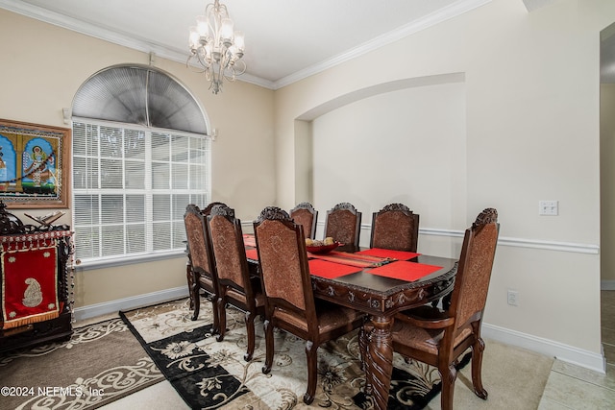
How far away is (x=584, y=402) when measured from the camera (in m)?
1.81

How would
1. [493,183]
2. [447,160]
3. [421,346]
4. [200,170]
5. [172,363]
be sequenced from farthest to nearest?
[200,170]
[447,160]
[493,183]
[172,363]
[421,346]

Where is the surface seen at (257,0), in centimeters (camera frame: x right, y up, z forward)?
(-45, 183, 272)

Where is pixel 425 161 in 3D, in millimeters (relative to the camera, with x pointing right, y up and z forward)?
(1304, 479, 3361)

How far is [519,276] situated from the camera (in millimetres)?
2531

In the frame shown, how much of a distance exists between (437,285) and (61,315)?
3.04 m

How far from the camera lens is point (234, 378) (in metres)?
2.05

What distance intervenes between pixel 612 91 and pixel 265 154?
459 centimetres

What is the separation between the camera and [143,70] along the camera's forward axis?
356 cm

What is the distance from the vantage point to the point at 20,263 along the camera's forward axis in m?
2.42

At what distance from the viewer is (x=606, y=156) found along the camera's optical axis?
12.3 feet

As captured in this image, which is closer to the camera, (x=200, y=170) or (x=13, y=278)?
(x=13, y=278)

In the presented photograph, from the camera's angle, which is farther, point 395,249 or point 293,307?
point 395,249

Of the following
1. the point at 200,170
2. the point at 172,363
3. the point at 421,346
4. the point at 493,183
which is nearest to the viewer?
the point at 421,346

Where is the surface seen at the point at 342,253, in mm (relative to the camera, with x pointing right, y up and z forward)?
(293, -401, 2531)

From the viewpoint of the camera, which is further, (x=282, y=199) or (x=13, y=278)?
(x=282, y=199)

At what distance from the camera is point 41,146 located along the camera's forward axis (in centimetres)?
286

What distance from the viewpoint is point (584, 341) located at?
2.22 m

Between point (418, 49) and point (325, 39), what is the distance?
103 cm

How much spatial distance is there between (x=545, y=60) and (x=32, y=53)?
176 inches

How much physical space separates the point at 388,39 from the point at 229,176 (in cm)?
260

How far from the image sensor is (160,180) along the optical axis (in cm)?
372

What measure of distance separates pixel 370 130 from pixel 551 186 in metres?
2.05
